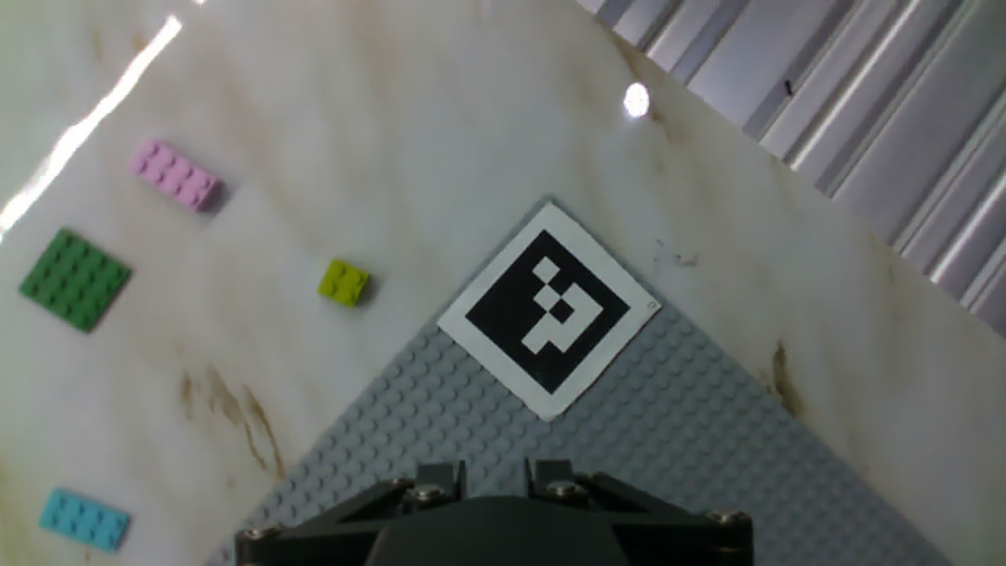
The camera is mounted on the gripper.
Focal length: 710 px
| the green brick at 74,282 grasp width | 3.3 cm |
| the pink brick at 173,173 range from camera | 28.6 cm |
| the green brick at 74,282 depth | 29.0 cm |
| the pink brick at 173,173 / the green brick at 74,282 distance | 6.1 cm |
